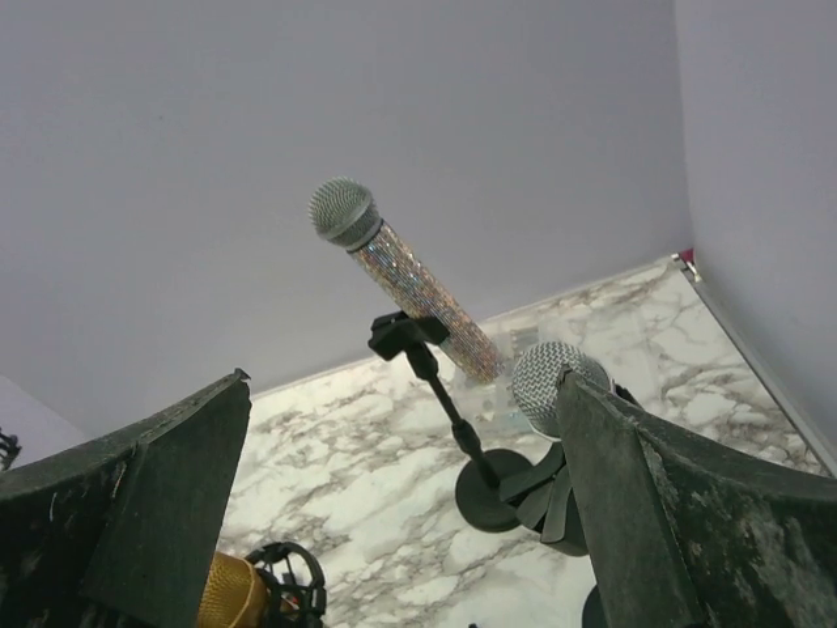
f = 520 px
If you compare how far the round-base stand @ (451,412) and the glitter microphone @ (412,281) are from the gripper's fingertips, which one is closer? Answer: glitter microphone
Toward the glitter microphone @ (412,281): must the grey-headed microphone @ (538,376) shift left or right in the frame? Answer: left
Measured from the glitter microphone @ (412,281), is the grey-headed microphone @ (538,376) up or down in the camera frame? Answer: down
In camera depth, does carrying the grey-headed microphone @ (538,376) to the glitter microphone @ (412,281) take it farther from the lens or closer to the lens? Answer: farther
